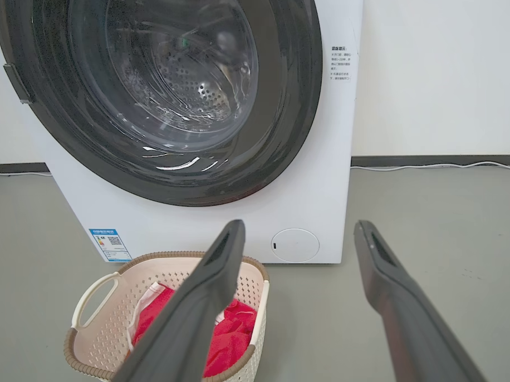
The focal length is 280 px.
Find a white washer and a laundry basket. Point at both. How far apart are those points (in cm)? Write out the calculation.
White washer: at (182, 78), depth ≈ 44.4 cm
Laundry basket: at (96, 339), depth ≈ 41.7 cm
Difference across the image ≈ 42.4 cm
Depth difference = 44.4 - 41.7 = 2.7 cm
Total distance = √(difference across the image² + depth difference²) = √(42.4² + 2.7²) = 42.5 cm
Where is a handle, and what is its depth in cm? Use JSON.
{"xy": [111, 277], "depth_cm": 46.2}
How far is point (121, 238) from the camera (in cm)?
59.9
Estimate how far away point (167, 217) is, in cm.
55.3
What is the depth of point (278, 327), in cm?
50.6
